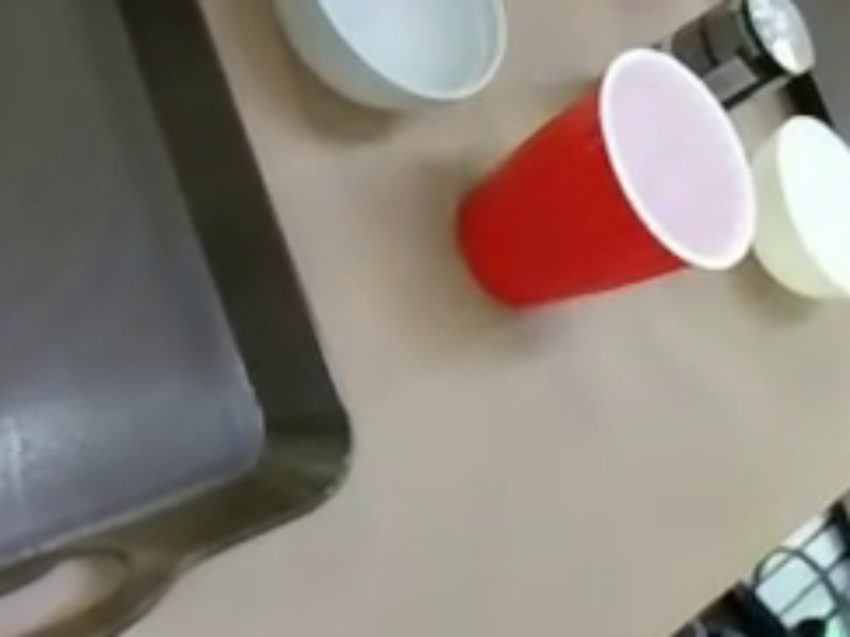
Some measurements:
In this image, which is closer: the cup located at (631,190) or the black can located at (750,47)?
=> cup
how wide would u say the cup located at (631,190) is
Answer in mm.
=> 79
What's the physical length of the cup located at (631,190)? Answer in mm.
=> 125
